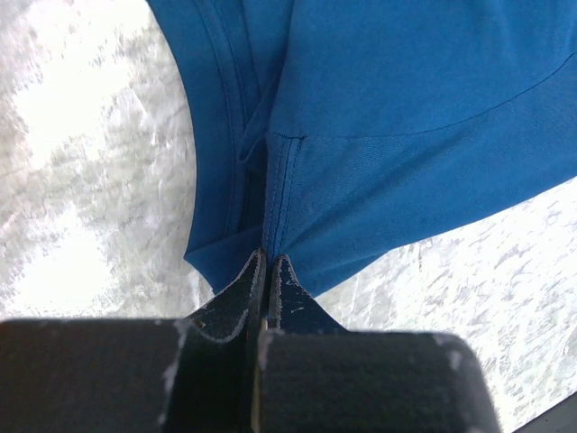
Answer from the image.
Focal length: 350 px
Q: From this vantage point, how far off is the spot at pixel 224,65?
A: Roughly 16.4 centimetres
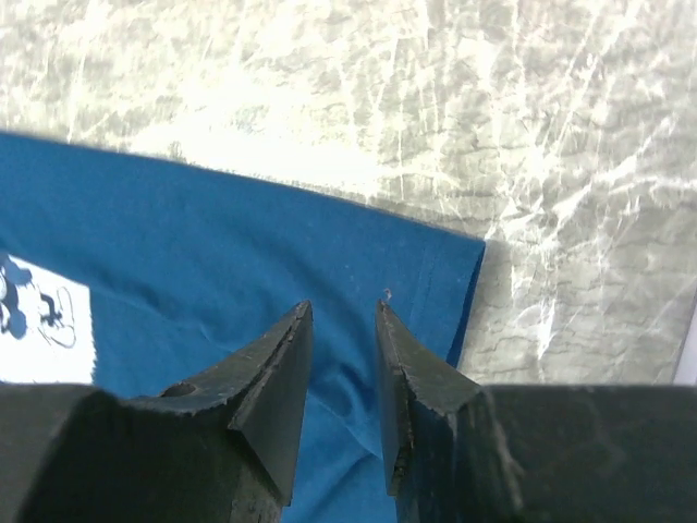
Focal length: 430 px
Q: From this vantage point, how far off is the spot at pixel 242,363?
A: Roughly 9.1 centimetres
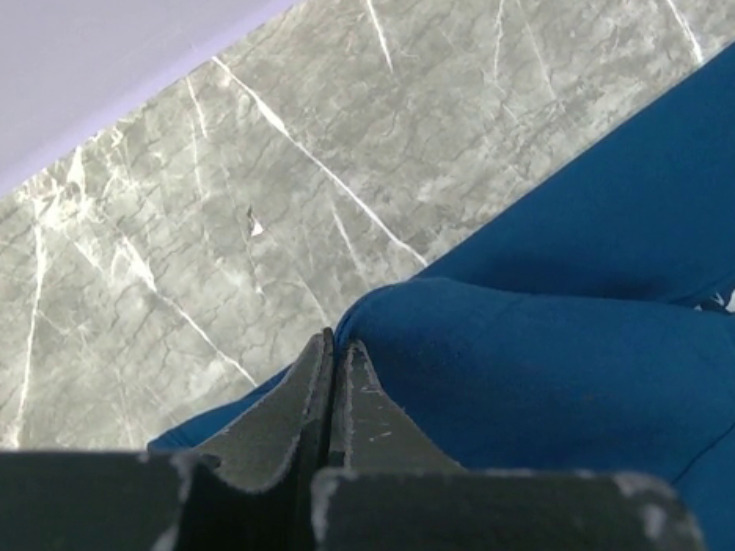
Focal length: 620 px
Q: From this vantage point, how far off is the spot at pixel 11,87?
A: Roughly 27.0 centimetres
